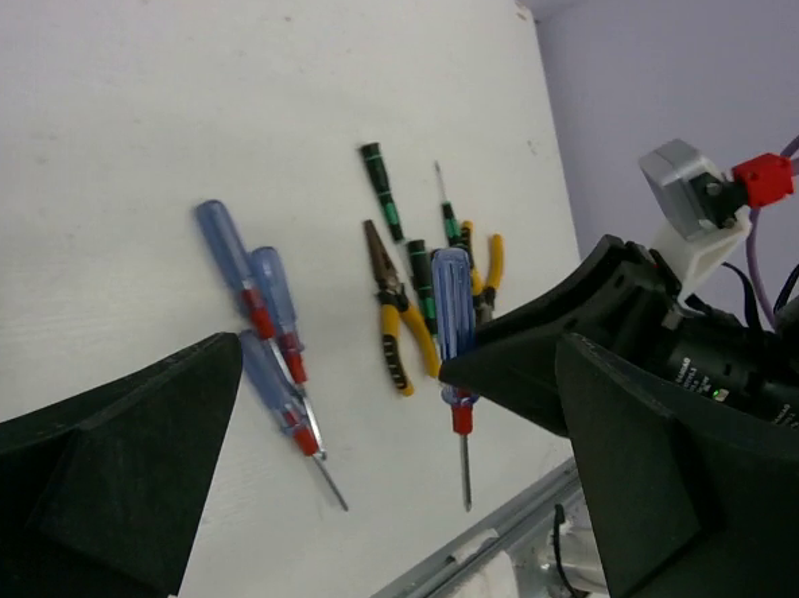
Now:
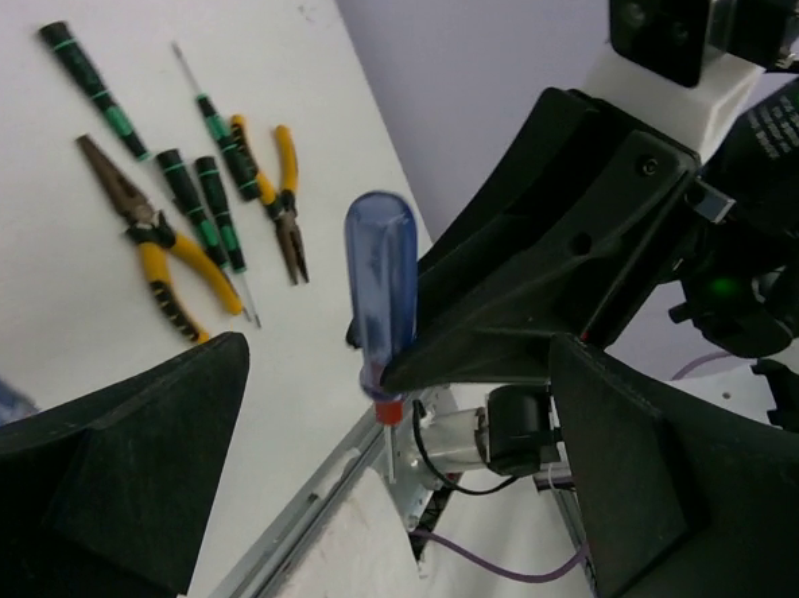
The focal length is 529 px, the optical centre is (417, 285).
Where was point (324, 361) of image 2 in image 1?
[488, 439]
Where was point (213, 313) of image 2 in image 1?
[419, 371]
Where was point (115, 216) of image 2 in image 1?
[373, 280]
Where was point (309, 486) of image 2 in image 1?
[448, 548]
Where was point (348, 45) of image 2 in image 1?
[561, 175]
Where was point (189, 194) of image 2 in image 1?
[423, 275]
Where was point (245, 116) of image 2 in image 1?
[473, 223]
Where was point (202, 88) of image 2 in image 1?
[447, 197]
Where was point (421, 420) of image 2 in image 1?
[560, 526]
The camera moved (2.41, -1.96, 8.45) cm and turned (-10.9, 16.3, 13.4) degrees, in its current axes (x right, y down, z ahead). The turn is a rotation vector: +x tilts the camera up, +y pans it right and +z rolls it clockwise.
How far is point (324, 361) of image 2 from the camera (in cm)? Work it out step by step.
Match in image 1: (488, 439)
Lens distortion: small
Without the rotation = (488, 439) rotated by (10.9, -16.3, -13.4) degrees = (359, 332)
Disparity in x = 359 − 324 = 35 px
Pixels from centre = 359 − 417 = -58 px
Depth = (focal length × move right − pixels from centre × move ahead) ÷ disparity = (529 × 2.41 − (-58) × 8.45) ÷ 35 = (1274.89 − (-490.1)) ÷ 35 = 1764.99 ÷ 35 = 50.4 cm
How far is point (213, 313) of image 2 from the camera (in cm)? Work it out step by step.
Match in image 1: (419, 371)
Lens distortion: small
Without the rotation = (419, 371) rotated by (10.9, -16.3, -13.4) degrees = (275, 286)
Disparity in x = 275 − 213 = 62 px
Pixels from centre = 275 − 417 = -142 px
Depth = (focal length × move right − pixels from centre × move ahead) ÷ disparity = (529 × 2.41 − (-142) × 8.45) ÷ 62 = (1274.89 − (-1199.9)) ÷ 62 = 2474.79 ÷ 62 = 39.9 cm
